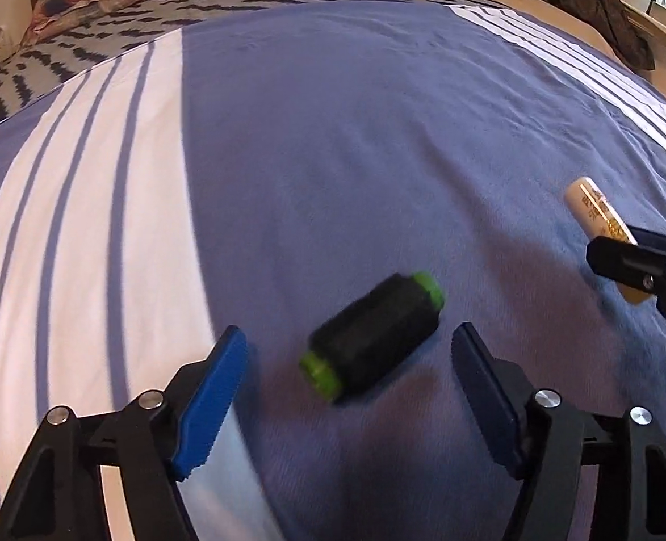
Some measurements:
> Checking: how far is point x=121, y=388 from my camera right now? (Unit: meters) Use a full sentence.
The distance between the lens and point x=121, y=388 is 0.121 meters.
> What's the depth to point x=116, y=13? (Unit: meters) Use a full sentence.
Point x=116, y=13 is at a depth of 0.657 meters.
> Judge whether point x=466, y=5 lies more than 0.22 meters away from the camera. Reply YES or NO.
YES
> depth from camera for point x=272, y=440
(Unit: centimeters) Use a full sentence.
The camera is separated from point x=272, y=440 by 11.2 centimeters.
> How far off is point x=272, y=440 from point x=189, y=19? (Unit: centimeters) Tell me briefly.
Straight-line distance, point x=189, y=19 to point x=272, y=440: 65.0 centimeters.
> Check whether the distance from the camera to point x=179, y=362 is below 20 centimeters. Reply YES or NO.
YES
